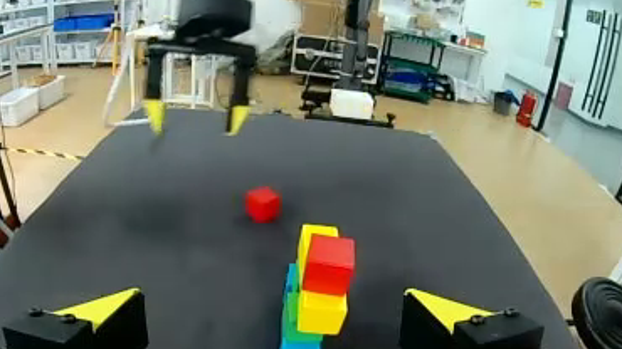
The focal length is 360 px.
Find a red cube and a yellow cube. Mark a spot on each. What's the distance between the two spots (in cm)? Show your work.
Red cube: at (330, 259), depth ~ 22.2 cm
Yellow cube: at (321, 312), depth ~ 22.6 cm
Gap across the image ~ 4.0 cm
Depth gap = 22.6 - 22.2 = 0.4 cm
Total distance = sqrt(gap across the image**2 + depth gap**2) = sqrt(4.0**2 + 0.4**2) = 4.0 cm
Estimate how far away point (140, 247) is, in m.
0.37
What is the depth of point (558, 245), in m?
1.65
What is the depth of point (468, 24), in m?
4.03
